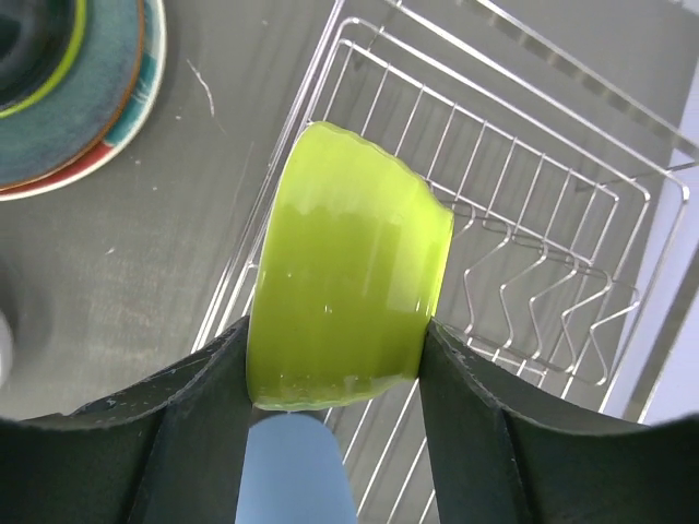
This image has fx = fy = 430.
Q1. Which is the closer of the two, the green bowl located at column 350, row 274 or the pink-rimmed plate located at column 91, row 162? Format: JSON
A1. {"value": "green bowl"}

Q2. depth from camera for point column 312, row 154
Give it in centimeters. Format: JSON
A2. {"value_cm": 12.6}

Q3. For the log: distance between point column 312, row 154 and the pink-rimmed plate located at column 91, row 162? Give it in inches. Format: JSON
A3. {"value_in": 8.2}

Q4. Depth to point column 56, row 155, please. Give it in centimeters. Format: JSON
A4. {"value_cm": 25.4}

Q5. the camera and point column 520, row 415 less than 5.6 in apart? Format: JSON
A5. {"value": true}

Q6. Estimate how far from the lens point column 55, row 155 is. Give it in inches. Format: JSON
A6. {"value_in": 10.0}

